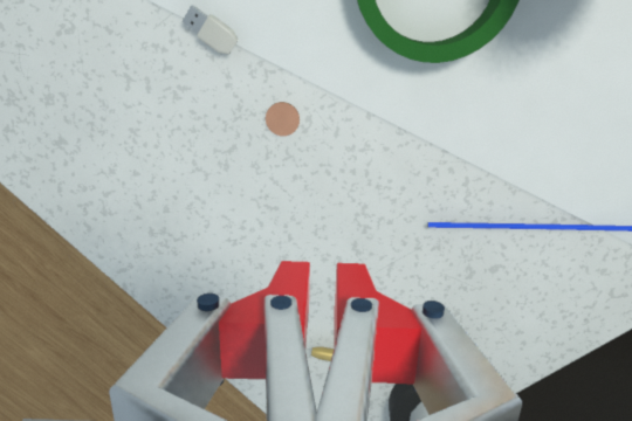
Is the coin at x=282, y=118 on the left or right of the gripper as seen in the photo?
Left.
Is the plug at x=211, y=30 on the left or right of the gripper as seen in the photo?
Left.
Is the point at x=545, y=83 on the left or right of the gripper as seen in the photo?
Right.
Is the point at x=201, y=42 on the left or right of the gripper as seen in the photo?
Left.
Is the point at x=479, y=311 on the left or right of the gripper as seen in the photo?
Right.
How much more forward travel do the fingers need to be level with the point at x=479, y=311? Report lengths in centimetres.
22.6 centimetres.
